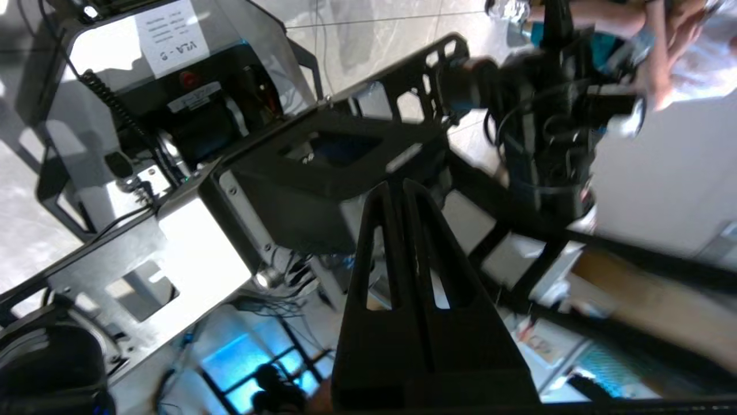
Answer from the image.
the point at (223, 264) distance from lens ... 19 inches
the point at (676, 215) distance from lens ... 83 inches
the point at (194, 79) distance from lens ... 26 inches
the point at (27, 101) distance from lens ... 28 inches
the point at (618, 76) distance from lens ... 18 inches
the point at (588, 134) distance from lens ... 20 inches
